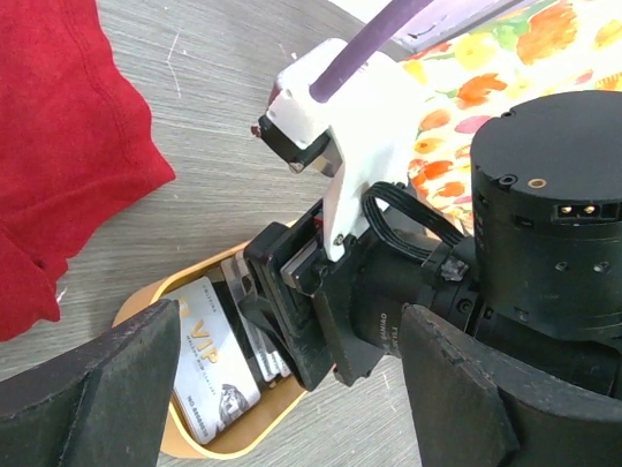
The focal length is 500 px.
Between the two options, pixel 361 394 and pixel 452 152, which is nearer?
pixel 361 394

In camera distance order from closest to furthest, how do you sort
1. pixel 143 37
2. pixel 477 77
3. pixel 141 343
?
1. pixel 141 343
2. pixel 143 37
3. pixel 477 77

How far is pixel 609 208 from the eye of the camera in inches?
4.70

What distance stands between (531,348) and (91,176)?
0.237 meters

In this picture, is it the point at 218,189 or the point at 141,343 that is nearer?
the point at 141,343

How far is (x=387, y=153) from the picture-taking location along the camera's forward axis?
195 mm

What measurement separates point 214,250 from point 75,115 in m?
0.121

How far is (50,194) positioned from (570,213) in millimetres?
240

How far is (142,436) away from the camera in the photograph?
0.109 metres

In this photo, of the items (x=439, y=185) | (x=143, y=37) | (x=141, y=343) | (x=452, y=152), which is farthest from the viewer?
(x=439, y=185)

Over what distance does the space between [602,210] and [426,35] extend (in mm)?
719

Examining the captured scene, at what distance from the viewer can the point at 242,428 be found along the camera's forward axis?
0.288 meters

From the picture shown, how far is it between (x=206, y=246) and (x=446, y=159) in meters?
0.246

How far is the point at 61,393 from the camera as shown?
7.6 centimetres

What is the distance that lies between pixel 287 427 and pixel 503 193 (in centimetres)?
26.7

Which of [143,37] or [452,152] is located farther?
[452,152]

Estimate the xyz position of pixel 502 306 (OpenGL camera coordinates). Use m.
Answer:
(0.060, -0.023, -0.157)

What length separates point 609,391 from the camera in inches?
6.23

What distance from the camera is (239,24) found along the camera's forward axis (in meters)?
0.444

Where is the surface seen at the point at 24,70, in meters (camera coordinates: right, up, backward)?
(-0.156, 0.089, -0.268)

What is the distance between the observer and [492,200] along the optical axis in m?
0.136

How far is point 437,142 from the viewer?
0.440 meters

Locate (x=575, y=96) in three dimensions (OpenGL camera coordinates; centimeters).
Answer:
(7.8, 4.0, -15.0)
